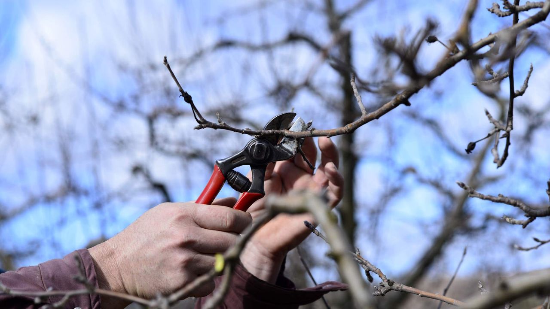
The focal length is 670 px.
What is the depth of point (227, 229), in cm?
69.7
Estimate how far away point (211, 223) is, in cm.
69.3
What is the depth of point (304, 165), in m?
0.877
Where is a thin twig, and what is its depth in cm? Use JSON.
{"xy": [386, 281], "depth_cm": 61.1}
